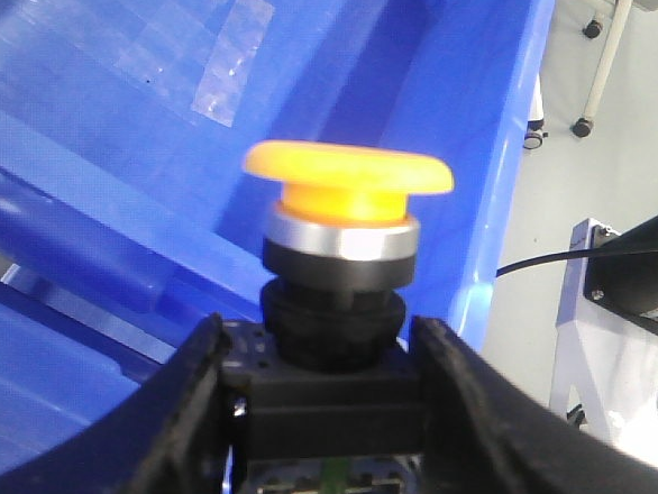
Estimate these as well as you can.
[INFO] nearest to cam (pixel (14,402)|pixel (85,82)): pixel (14,402)
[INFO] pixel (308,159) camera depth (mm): 96
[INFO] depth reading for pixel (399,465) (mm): 110
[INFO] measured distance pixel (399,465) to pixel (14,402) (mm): 119
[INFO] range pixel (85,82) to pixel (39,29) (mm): 45
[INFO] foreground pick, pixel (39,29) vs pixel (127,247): pixel (127,247)
